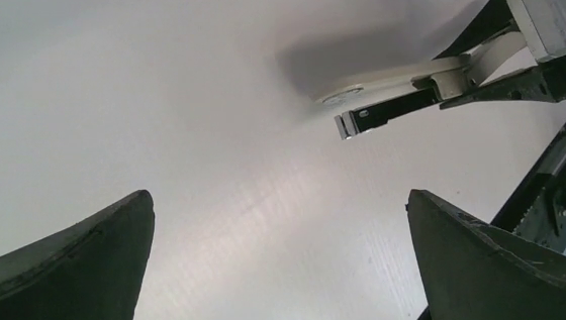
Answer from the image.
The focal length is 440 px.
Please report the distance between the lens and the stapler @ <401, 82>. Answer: It's about 30.3 centimeters away.
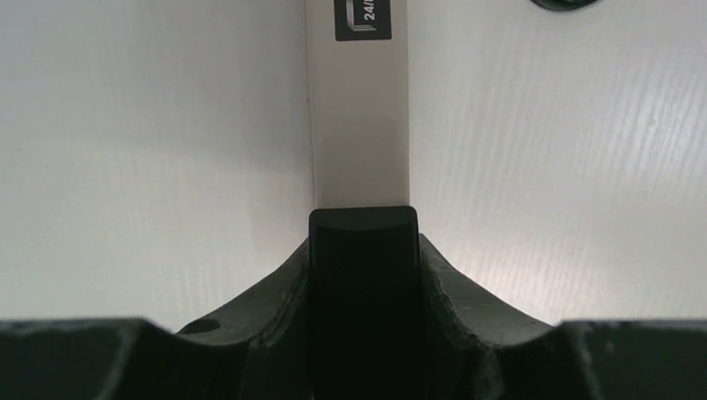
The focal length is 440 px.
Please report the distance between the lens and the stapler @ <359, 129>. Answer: It's about 10.7 centimeters away.
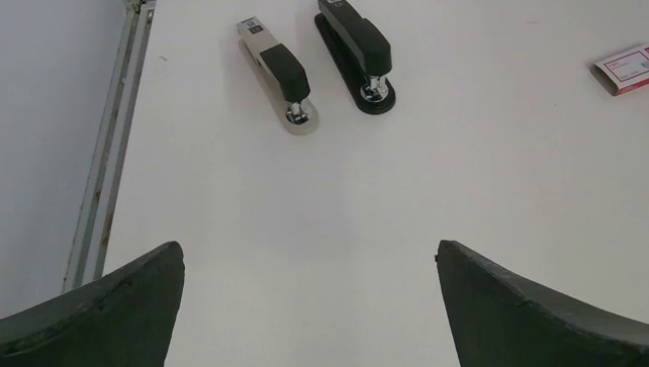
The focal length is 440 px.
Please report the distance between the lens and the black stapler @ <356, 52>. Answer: It's about 42.4 centimeters away.
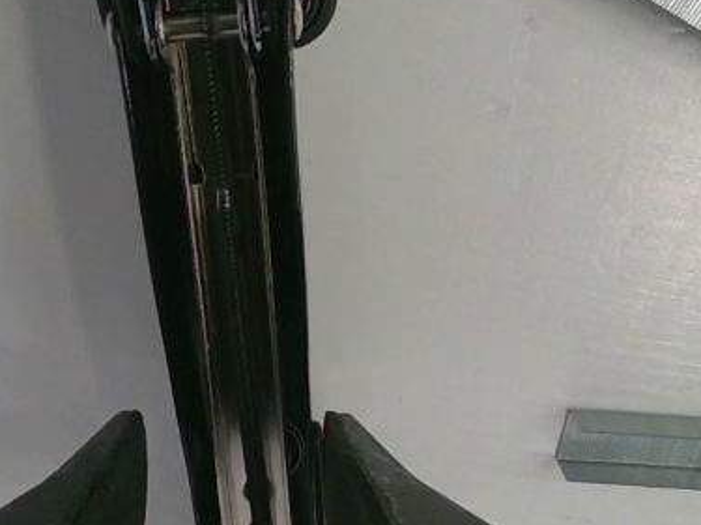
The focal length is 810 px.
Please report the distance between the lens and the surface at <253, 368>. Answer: It's about 12.9 centimeters away.
